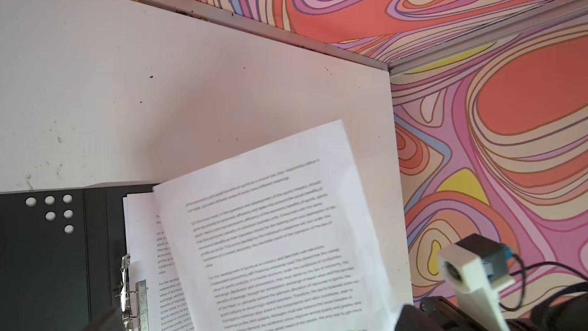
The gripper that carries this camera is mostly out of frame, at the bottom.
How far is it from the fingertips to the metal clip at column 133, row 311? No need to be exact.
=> roughly 285 mm
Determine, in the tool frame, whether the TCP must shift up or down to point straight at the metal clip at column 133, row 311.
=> down
